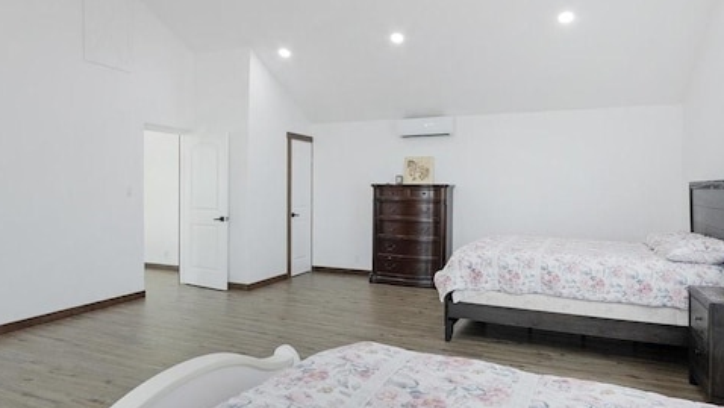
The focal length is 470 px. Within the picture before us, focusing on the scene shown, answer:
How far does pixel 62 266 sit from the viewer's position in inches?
180

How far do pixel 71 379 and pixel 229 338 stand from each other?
1181mm

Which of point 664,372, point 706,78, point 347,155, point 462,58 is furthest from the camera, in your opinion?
point 347,155

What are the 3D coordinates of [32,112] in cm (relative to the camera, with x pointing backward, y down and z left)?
(-429, -85, 307)

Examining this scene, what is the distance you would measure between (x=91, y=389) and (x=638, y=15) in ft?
17.9

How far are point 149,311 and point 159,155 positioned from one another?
3.30 m

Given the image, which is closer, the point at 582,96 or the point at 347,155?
the point at 582,96

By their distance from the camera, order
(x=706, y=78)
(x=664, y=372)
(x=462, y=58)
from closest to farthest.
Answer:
(x=664, y=372) → (x=706, y=78) → (x=462, y=58)

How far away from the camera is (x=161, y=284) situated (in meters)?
6.18

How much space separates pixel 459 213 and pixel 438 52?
2.17m

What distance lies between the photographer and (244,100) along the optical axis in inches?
227

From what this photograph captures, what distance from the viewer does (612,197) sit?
18.5 ft

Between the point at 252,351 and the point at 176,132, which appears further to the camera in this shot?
the point at 176,132

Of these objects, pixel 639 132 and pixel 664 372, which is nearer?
pixel 664 372

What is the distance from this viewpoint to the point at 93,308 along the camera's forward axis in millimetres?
4841

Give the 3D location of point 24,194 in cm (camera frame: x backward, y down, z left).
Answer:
(-425, -8, 311)

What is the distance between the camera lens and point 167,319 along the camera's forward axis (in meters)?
4.54

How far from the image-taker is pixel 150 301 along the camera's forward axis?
5270mm

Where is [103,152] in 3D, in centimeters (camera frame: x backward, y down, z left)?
(-496, -55, 277)

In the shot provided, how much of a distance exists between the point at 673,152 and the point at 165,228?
695cm

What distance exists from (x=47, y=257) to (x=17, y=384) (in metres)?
1.74

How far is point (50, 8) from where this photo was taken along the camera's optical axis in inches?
174

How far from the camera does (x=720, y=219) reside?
140 inches
